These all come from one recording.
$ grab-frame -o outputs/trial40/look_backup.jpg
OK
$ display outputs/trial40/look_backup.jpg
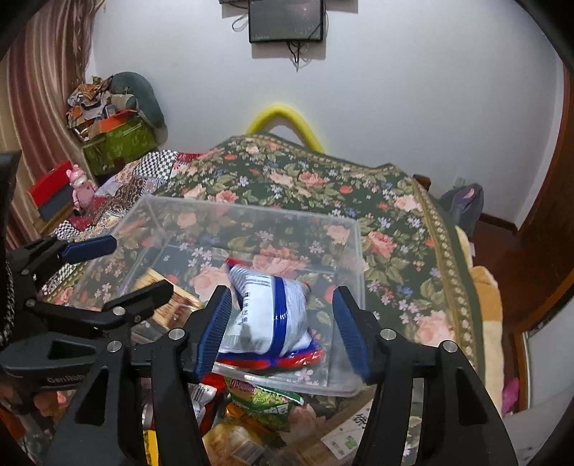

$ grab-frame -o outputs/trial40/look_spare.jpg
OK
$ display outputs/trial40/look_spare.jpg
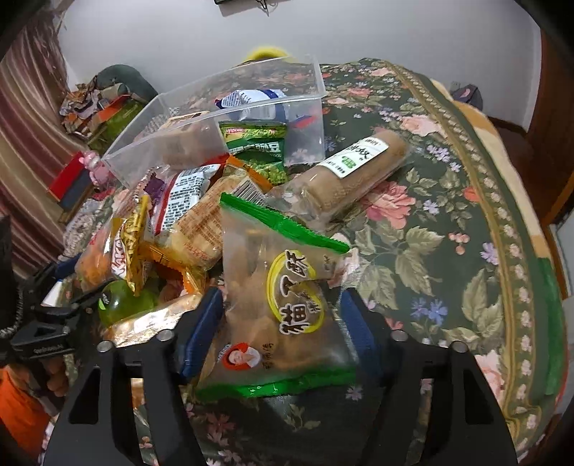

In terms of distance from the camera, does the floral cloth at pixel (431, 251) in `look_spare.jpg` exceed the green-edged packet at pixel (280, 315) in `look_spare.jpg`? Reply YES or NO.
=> YES.
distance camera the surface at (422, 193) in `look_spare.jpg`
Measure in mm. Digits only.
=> 152
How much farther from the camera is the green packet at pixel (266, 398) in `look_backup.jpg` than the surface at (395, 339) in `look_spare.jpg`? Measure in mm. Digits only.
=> 52
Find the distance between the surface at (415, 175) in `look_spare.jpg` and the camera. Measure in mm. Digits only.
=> 163
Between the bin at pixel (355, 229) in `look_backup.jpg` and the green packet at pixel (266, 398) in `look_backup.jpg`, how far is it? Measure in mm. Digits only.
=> 161
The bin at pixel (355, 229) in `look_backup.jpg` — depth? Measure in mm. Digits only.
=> 199
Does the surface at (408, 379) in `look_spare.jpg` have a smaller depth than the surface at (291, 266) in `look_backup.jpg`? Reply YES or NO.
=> YES.
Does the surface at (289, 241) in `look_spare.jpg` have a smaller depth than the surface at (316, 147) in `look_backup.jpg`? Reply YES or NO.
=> YES.
